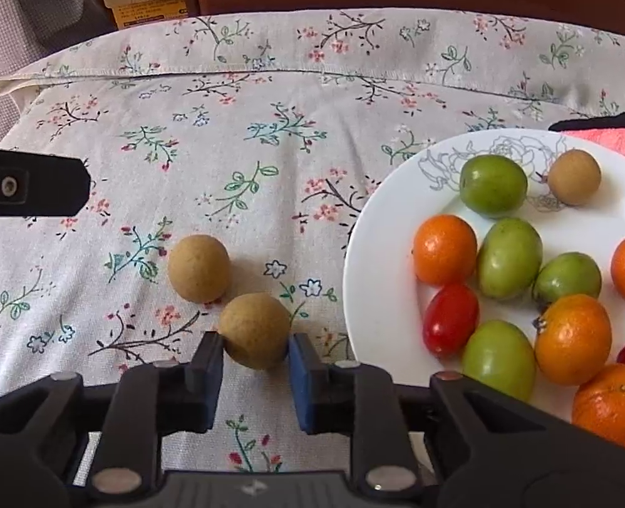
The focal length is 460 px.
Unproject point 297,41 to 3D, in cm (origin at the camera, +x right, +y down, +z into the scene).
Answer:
(-0.8, -15.0, 30.6)

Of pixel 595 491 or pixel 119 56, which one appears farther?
pixel 119 56

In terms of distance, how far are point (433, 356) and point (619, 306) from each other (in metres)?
0.094

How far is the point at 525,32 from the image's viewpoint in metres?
0.289

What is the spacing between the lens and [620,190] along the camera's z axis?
0.689 feet

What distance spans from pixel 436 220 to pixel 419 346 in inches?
1.98

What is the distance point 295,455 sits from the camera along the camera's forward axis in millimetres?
153

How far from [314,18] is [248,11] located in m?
0.066

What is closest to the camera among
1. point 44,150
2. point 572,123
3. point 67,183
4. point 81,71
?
point 67,183

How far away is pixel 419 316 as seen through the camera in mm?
179

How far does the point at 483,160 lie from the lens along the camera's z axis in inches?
7.87

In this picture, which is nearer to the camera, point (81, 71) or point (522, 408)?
point (522, 408)

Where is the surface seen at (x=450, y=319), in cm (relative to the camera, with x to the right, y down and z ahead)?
(5.0, 2.4, 16.3)

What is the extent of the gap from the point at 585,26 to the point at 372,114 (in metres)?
0.212

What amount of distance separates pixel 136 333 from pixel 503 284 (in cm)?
15.1

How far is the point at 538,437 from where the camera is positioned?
0.066 m

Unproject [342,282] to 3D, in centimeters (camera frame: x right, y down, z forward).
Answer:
(1.2, 1.1, 18.4)

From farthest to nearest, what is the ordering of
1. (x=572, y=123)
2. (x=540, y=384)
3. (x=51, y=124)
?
1. (x=51, y=124)
2. (x=572, y=123)
3. (x=540, y=384)

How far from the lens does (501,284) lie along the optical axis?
0.561 ft

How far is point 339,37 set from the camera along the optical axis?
300mm

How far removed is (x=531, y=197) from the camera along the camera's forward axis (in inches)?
8.61

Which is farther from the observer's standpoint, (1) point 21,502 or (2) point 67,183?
(2) point 67,183

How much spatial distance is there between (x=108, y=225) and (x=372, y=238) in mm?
134
